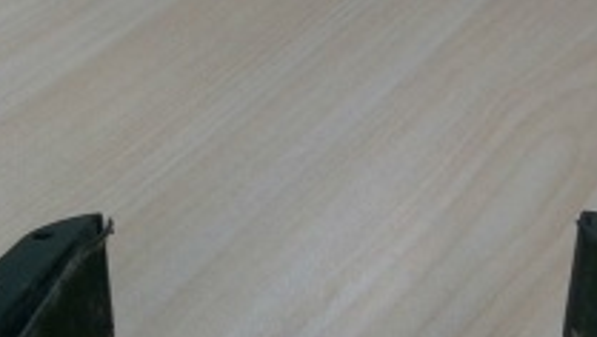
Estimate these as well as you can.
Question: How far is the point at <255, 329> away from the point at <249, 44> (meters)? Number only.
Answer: 0.099

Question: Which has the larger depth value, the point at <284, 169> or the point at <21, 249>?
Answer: point at <284, 169>

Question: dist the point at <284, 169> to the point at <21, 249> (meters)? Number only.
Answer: 0.092

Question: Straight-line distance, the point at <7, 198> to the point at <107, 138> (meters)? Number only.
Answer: 0.031

